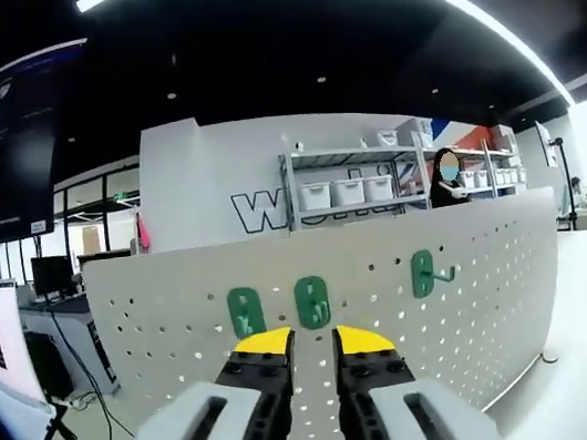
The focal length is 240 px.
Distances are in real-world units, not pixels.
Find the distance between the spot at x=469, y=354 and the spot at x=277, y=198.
Approximately 2597 mm.
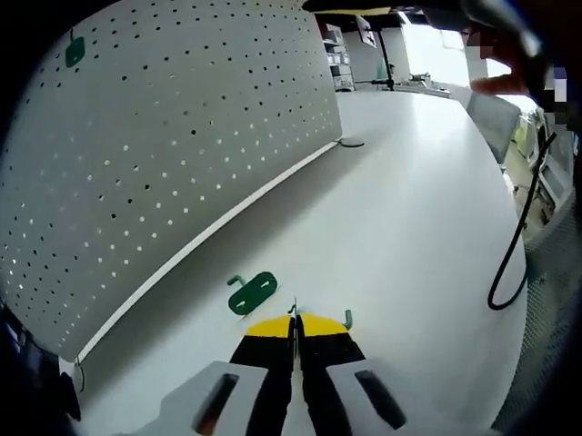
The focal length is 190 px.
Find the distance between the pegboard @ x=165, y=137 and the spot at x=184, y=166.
Approximately 42 mm.
